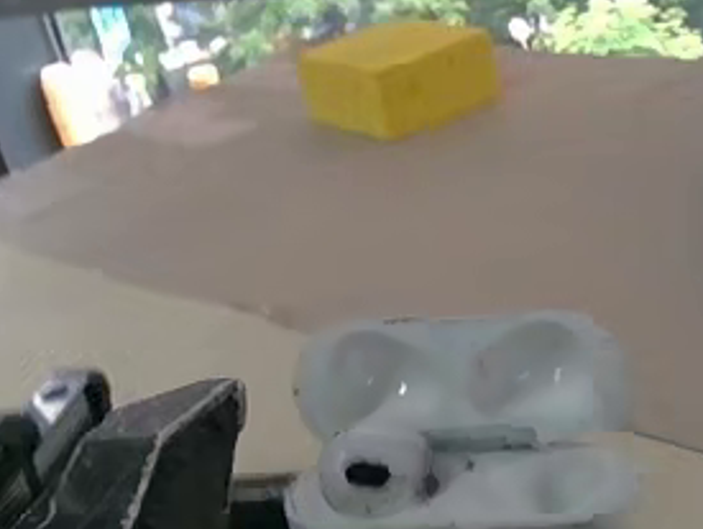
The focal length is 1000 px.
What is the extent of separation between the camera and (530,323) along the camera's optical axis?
0.462 feet

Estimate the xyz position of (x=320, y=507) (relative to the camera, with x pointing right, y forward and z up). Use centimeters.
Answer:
(-0.4, 13.6, -3.3)

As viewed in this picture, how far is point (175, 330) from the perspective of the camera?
47.0 centimetres

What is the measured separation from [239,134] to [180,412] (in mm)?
639

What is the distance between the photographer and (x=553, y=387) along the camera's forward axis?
0.14 meters

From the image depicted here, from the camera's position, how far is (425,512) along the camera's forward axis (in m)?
0.13

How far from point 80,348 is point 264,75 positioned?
409mm

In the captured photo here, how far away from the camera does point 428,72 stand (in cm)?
63.3

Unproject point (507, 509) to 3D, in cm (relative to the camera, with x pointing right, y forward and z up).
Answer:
(2.0, 12.8, -3.2)

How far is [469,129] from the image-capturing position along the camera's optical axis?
62.5 centimetres

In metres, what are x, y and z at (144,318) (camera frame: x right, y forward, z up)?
(-0.098, 0.488, -0.026)

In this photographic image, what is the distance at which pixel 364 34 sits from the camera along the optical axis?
70.0cm

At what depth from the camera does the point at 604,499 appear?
0.422 feet

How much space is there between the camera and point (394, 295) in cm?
45.2
